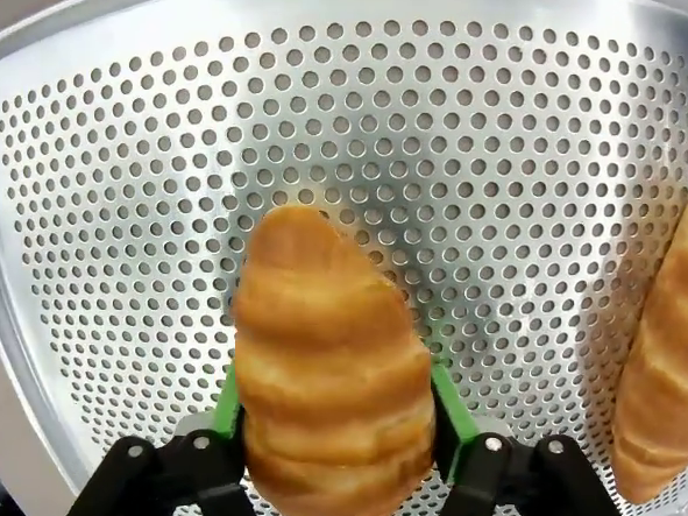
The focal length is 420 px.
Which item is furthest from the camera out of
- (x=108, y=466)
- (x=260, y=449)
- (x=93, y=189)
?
(x=93, y=189)

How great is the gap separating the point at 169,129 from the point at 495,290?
0.12 metres

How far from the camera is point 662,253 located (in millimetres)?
127

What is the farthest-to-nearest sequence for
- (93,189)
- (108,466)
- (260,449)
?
(93,189) → (260,449) → (108,466)

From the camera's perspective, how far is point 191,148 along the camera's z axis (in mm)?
123

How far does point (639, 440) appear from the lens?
0.12 metres

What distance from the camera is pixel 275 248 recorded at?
10.8cm

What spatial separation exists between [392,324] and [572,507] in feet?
0.22

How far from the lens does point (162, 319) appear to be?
14.5cm

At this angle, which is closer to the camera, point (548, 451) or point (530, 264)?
point (548, 451)

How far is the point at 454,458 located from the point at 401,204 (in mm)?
75

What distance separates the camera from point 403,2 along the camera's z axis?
105 mm

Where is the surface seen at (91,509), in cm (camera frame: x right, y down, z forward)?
(-5.5, 5.4, 6.8)

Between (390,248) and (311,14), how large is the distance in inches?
2.96

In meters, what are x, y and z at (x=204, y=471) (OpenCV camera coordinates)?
(-0.033, 0.051, 0.088)

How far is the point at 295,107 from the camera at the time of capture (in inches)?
4.67

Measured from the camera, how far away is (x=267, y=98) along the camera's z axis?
11.7 cm

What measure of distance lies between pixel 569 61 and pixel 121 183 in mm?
150

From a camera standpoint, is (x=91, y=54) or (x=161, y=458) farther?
(x=91, y=54)

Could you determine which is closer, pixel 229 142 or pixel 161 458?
pixel 161 458

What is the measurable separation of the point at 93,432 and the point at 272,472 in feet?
0.41

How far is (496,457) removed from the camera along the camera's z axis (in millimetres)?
89

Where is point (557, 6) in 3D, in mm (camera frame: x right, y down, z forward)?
(66, -77, 101)
